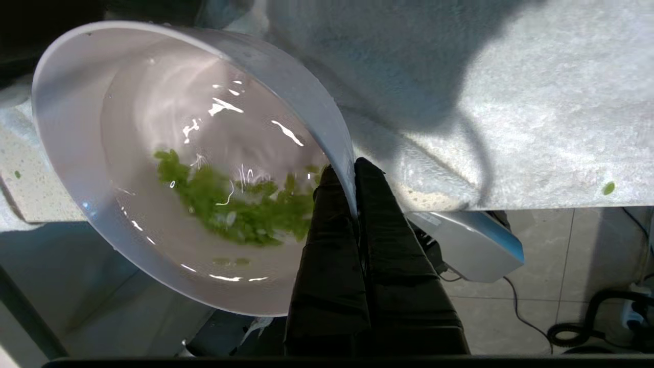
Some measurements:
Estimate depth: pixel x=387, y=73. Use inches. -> About 8.1 in.
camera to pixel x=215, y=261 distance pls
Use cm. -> Its depth is about 17.4 cm.
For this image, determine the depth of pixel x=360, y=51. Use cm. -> 20.3 cm or so.
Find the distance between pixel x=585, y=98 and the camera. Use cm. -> The camera is 18.6 cm from pixel x=585, y=98.
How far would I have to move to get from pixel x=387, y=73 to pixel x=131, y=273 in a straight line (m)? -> Roughly 0.882 m.
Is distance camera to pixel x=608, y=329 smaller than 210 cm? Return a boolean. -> true
